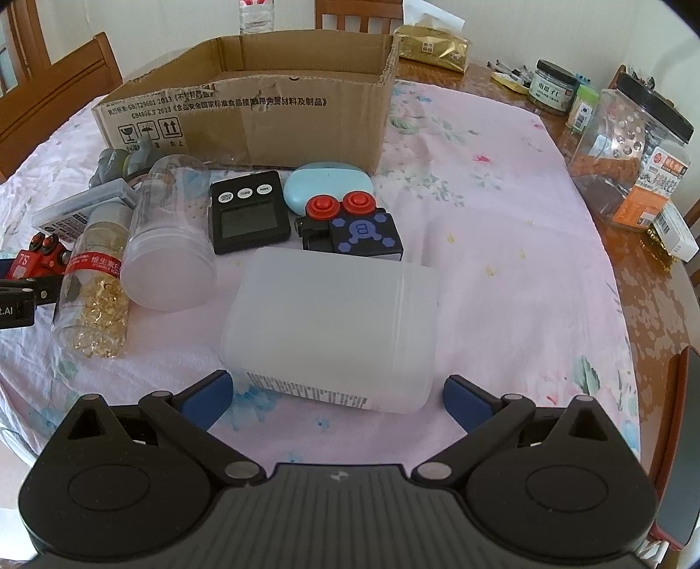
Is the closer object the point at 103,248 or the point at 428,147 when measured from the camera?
the point at 103,248

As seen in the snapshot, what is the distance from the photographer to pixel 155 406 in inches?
3.05

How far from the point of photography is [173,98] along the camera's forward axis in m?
0.182

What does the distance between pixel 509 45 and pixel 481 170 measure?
1.213m

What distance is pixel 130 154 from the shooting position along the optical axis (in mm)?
202

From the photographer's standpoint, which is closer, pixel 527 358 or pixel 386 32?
pixel 527 358

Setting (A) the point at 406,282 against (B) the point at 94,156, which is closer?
(A) the point at 406,282

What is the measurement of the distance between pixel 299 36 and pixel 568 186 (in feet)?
1.196

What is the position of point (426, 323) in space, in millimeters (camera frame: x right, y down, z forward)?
(35, 9, 126)

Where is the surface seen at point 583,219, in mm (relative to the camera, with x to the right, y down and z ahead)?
(218, -72, 223)

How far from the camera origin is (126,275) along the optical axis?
0.136 meters

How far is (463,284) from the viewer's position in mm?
182

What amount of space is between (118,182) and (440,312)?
0.692 feet

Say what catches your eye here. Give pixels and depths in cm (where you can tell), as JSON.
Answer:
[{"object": "clear jar", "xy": [171, 236]}, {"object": "black timer", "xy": [246, 212], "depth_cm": 20.2}, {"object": "white translucent plastic container", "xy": [332, 332], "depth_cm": 12.5}, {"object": "dark toy block", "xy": [350, 228], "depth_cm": 16.7}, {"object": "capsule bottle", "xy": [94, 285], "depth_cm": 13.4}, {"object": "blue oval case", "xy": [328, 184], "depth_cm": 19.7}]

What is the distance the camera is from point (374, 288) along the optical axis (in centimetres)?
13.4

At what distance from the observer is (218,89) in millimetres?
176

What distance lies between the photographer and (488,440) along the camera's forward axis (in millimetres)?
66

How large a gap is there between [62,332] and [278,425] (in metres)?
0.124
